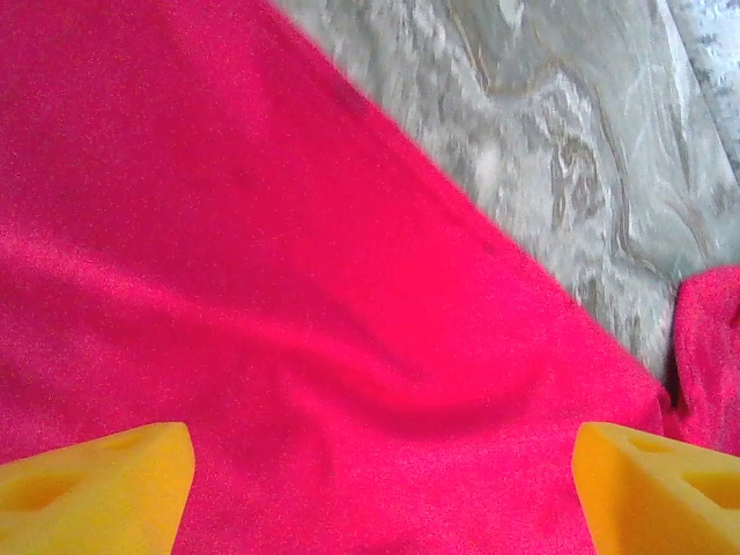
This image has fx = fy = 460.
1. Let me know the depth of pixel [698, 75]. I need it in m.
0.300
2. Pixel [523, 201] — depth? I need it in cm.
20.4
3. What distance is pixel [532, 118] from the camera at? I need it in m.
0.201
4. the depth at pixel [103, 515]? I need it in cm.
6.6
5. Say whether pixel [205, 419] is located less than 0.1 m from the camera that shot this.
No.
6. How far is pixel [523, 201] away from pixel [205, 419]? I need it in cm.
15.7
